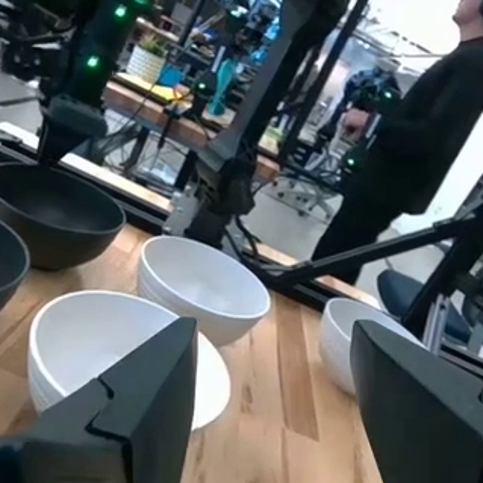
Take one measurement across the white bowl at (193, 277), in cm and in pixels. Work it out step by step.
Actual span ≈ 15.0 cm
Edge pixels: (142, 247), (256, 322)
Span in pixels = √((256 - 142)² + (322 - 247)²) = 136 px
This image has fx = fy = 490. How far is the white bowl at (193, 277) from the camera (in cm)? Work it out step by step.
Distance from the camera = focal length × actual span / span in pixels = 490 × 15.0 / 136 = 54.0 cm
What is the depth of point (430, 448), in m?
0.071
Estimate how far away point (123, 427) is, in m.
0.062
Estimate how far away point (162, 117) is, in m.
1.721
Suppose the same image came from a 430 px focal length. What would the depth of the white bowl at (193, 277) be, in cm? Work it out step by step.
Distance from the camera = focal length × actual span / span in pixels = 430 × 15.0 / 136 = 47.4 cm
